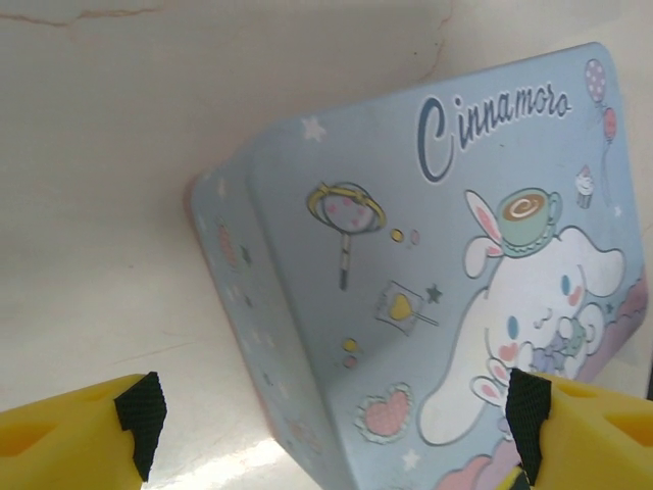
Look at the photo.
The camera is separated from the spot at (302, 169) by 90 millimeters.
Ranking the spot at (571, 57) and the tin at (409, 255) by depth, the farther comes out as the spot at (571, 57).
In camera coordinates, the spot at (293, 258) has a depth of 89 millimeters.
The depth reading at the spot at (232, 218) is 104 millimeters.
